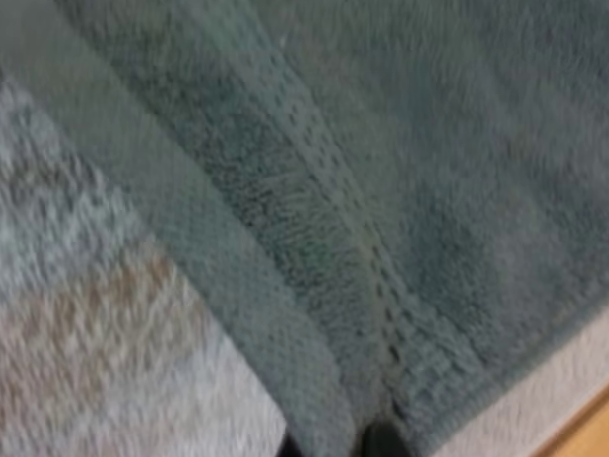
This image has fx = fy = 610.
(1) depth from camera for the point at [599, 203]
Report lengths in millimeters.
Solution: 143 millimeters.
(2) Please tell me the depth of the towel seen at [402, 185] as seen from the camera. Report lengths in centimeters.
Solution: 12.7 centimeters.
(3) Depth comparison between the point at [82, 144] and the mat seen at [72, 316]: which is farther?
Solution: The mat seen at [72, 316].
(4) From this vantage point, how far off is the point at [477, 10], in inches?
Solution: 5.7 inches.
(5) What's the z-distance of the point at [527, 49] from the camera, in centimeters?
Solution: 14.9 centimeters.
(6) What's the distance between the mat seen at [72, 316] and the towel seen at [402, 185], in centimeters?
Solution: 8.3 centimeters.
